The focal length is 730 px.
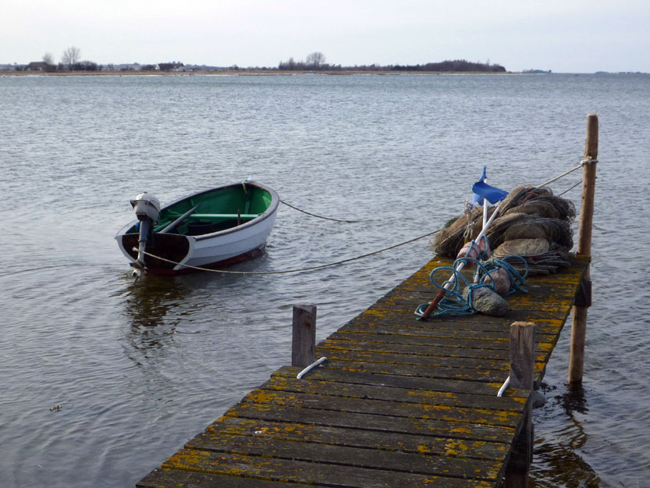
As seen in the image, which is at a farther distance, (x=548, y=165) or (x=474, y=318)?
(x=548, y=165)

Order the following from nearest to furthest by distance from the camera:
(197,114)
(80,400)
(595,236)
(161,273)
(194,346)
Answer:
(80,400)
(194,346)
(161,273)
(595,236)
(197,114)

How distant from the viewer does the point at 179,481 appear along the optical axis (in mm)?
4166

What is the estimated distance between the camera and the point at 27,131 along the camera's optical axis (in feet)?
142

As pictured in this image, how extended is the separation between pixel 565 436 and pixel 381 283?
18.5 feet

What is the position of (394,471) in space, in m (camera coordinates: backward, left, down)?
(-4.27, -0.41, 1.33)

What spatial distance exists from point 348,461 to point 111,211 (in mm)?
15973

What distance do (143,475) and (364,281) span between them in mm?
7059

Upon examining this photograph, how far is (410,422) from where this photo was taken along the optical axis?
4893mm

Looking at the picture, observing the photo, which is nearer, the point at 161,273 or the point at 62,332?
the point at 62,332

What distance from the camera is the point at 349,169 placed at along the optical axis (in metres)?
27.6

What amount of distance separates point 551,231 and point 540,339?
2.94 metres

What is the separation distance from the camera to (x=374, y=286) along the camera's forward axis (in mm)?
12943

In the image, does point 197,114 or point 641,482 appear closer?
point 641,482

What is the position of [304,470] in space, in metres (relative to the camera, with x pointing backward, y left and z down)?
(-4.28, 0.12, 1.32)

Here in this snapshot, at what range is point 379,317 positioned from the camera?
7506 mm

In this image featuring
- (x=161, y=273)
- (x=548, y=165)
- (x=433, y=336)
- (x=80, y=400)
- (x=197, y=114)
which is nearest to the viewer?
(x=433, y=336)

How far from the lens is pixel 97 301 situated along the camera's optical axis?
39.8ft

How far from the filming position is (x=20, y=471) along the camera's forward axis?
686 cm

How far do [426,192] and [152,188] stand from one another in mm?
8763

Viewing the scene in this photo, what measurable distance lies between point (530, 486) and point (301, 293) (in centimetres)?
641

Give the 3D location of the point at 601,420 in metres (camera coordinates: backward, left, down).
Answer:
(-8.21, -3.10, 1.98)

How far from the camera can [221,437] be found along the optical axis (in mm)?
4697
